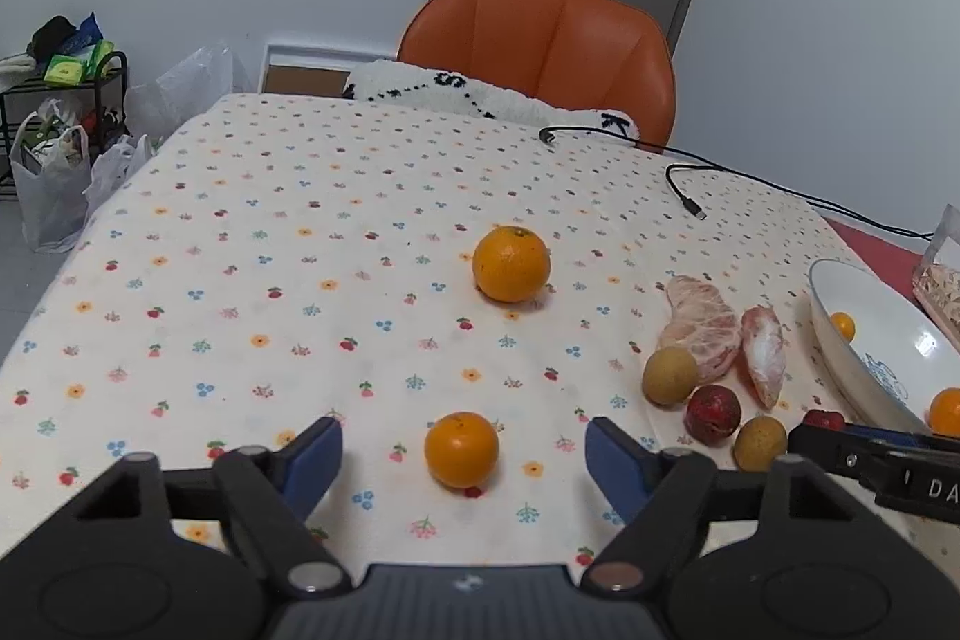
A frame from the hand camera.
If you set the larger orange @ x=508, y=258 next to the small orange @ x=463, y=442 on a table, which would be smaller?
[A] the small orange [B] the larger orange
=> A
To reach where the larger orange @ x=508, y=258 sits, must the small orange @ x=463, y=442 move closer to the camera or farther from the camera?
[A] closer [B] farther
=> B
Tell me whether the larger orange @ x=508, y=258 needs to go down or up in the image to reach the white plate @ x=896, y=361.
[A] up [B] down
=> B
